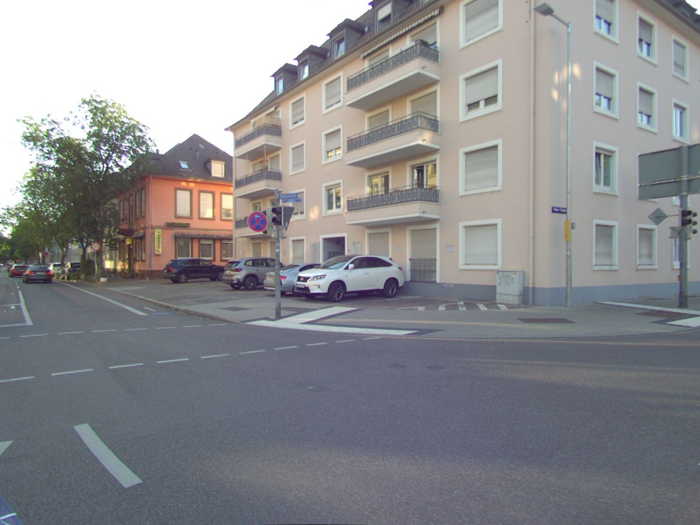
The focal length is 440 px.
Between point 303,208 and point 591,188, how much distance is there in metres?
14.4

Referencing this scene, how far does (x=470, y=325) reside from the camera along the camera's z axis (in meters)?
10.7

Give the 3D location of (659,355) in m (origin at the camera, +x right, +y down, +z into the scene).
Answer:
(4.99, 1.46, 7.47)

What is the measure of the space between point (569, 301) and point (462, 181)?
18.0 feet

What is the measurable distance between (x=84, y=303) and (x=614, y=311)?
18500 mm

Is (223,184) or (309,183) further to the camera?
(223,184)

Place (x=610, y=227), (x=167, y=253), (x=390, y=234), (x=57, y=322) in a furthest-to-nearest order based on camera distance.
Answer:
1. (x=167, y=253)
2. (x=390, y=234)
3. (x=610, y=227)
4. (x=57, y=322)

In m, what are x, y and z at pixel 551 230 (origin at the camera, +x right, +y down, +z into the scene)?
(6.23, -0.95, 14.06)

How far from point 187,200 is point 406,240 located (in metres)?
24.1

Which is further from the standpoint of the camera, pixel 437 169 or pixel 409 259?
pixel 409 259

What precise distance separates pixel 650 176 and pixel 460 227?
6423 millimetres

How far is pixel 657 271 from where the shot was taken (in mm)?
18325

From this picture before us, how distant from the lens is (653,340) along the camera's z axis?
9004 mm

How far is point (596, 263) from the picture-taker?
51.6 ft

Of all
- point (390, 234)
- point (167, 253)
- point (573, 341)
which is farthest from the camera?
point (167, 253)

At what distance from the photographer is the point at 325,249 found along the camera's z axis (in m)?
23.6

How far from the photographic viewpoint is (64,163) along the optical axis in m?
29.5

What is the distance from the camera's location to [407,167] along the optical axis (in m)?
18.6

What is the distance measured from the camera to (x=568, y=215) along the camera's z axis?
45.4 ft

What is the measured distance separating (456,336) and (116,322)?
353 inches

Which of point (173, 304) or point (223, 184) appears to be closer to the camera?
point (173, 304)

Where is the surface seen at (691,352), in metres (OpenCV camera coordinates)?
(5.66, 1.46, 7.70)

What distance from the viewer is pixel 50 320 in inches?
454
